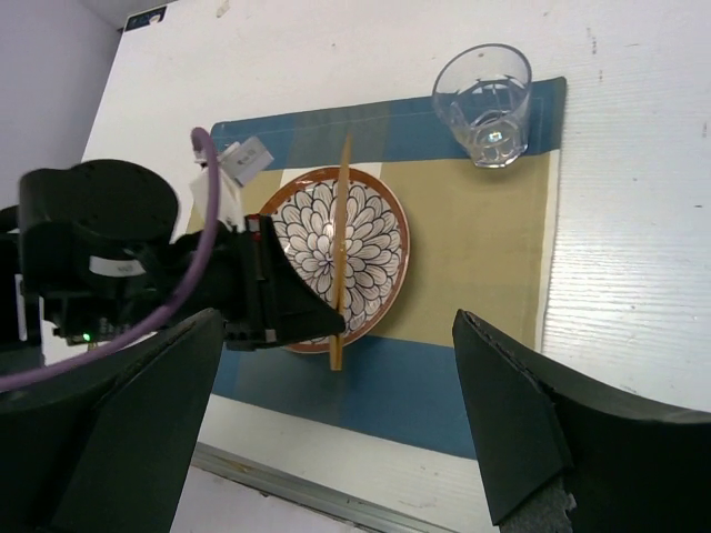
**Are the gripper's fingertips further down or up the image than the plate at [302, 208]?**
In the image, the gripper's fingertips appear further down.

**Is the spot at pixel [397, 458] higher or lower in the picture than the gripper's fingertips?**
The spot at pixel [397, 458] is lower in the picture.

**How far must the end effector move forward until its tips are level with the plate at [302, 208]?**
Estimated 301 mm.

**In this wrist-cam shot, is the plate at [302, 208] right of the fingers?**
nope

